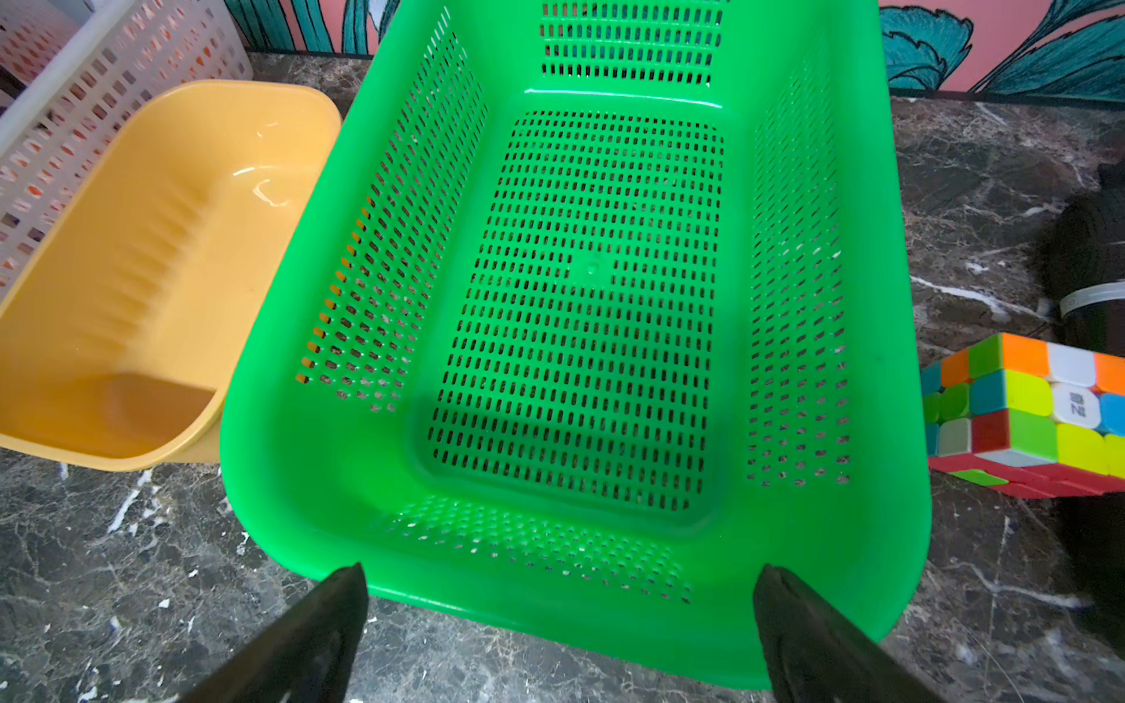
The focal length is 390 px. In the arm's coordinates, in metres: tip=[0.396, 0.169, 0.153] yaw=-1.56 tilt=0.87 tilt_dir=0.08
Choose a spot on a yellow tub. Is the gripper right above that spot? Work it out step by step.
Yellow tub: pixel (130, 306)
Spot straight below the gripper: (570, 571)
Error right in the image ≈ -0.310 m
Error up in the image ≈ 0.147 m
Image right, in the arm's axes = (cos(yaw), sin(yaw)) = (cos(-1.56), sin(-1.56)) = (0.011, -1.000)
Image up, in the arm's axes = (-sin(yaw), cos(yaw)) = (1.000, 0.011)
Move = error right * image right + error up * image up = -0.310 * (0.011, -1.000) + 0.147 * (1.000, 0.011) = (0.144, 0.312) m
New position = tip + move = (0.396, 0.169) + (0.144, 0.312) = (0.540, 0.481) m
Length of the move = sqrt(0.144^2 + 0.312^2) = 0.344 m
Lined up (within 0.02 m)? 0.344 >= 0.02, so no
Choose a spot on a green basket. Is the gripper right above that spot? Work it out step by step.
Green basket: pixel (568, 403)
Spot straight below the gripper: (570, 571)
Error right in the image ≈ -0.004 m
Error up in the image ≈ 0.083 m
Image right, in the arm's axes = (cos(yaw), sin(yaw)) = (cos(-1.56), sin(-1.56)) = (0.011, -1.000)
Image up, in the arm's axes = (-sin(yaw), cos(yaw)) = (1.000, 0.011)
Move = error right * image right + error up * image up = -0.004 * (0.011, -1.000) + 0.083 * (1.000, 0.011) = (0.083, 0.005) m
New position = tip + move = (0.396, 0.169) + (0.083, 0.005) = (0.479, 0.174) m
Length of the move = sqrt(0.083^2 + 0.005^2) = 0.083 m
Lined up (within 0.02 m)? 0.083 >= 0.02, so no
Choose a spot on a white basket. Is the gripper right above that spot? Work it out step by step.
White basket: pixel (146, 45)
Spot straight below the gripper: (570, 571)
Error right in the image ≈ -0.294 m
Error up in the image ≈ 0.302 m
Image right, in the arm's axes = (cos(yaw), sin(yaw)) = (cos(-1.56), sin(-1.56)) = (0.011, -1.000)
Image up, in the arm's axes = (-sin(yaw), cos(yaw)) = (1.000, 0.011)
Move = error right * image right + error up * image up = -0.294 * (0.011, -1.000) + 0.302 * (1.000, 0.011) = (0.299, 0.297) m
New position = tip + move = (0.396, 0.169) + (0.299, 0.297) = (0.695, 0.466) m
Length of the move = sqrt(0.299^2 + 0.297^2) = 0.421 m
Lined up (within 0.02 m)? 0.421 >= 0.02, so no
